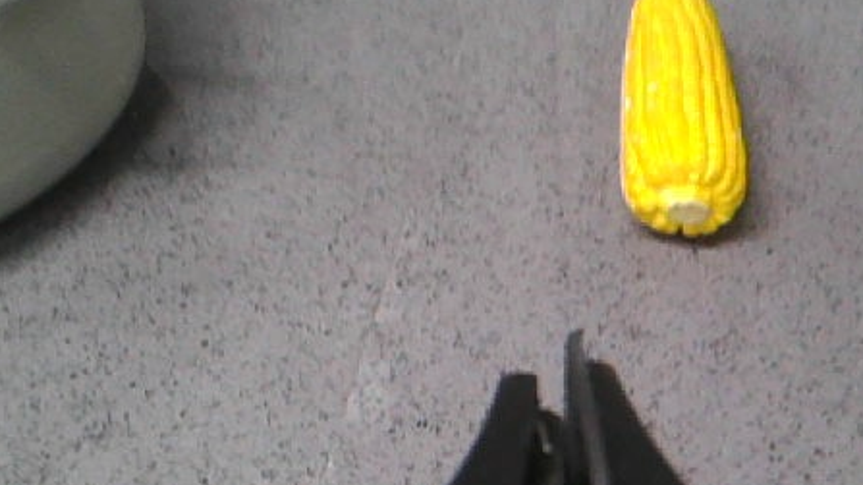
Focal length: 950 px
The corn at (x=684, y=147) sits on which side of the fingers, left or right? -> right
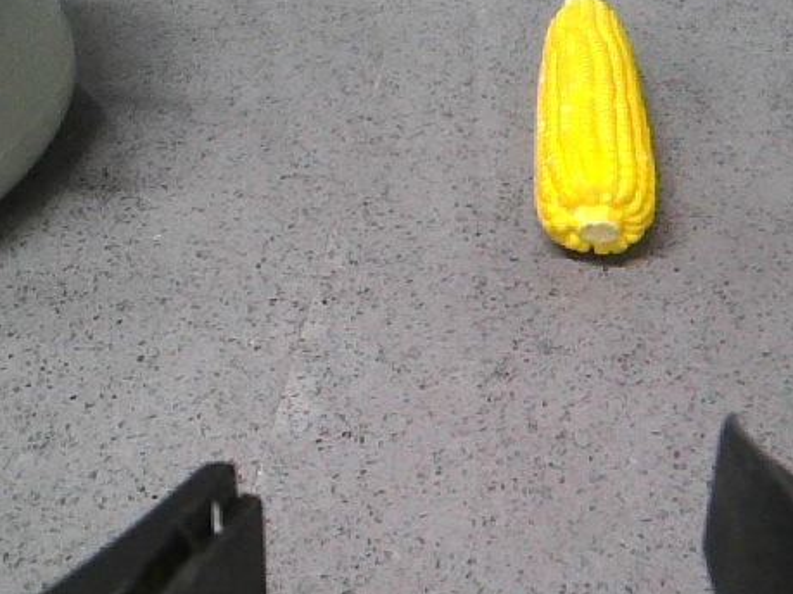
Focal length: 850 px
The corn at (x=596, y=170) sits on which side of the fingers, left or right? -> right
